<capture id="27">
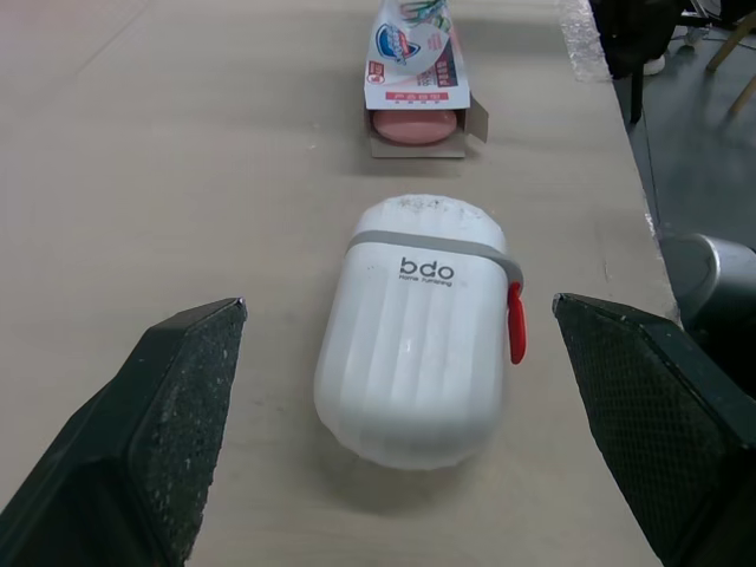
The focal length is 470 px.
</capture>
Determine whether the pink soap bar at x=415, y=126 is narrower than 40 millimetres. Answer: Yes
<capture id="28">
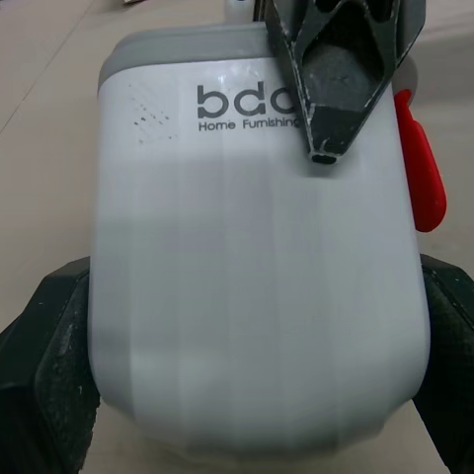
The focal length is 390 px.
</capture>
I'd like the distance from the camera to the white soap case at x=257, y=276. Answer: 63 millimetres
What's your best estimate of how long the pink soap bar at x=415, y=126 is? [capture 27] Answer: 49 millimetres
